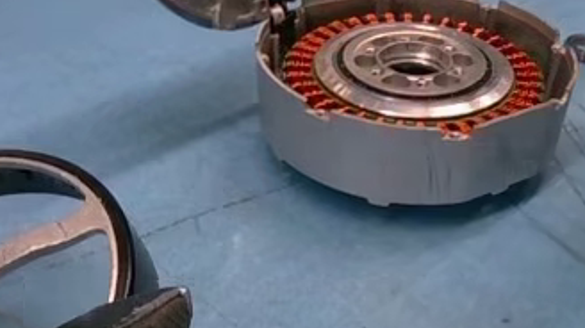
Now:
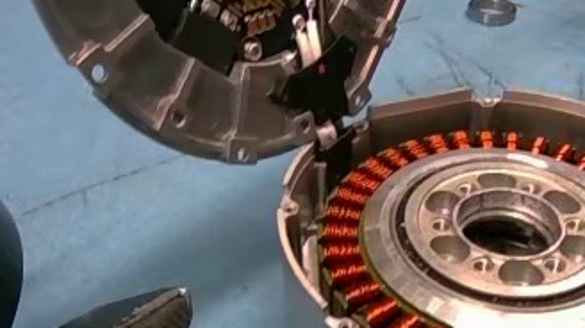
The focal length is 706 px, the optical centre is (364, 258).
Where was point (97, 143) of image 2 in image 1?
[204, 165]
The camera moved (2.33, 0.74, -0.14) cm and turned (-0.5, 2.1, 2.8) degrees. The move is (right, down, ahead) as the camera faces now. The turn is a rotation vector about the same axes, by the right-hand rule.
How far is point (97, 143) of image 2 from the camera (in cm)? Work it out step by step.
Same point in image 1: (204, 165)
Lens distortion: small
With the camera's turn undone = (204, 165) rotated by (0.5, -2.1, -2.8) degrees = (172, 166)
Shift in x = 172 − 97 = 75 px
Pixels from centre = 172 − 364 = -192 px
Depth = (focal length × move right − pixels from centre × move ahead) / shift = (706 × 2.33 − (-192) × (-0.14)) / 75 = (1644.98 − 26.88) / 75 = 1618.1 / 75 = 21.6 cm
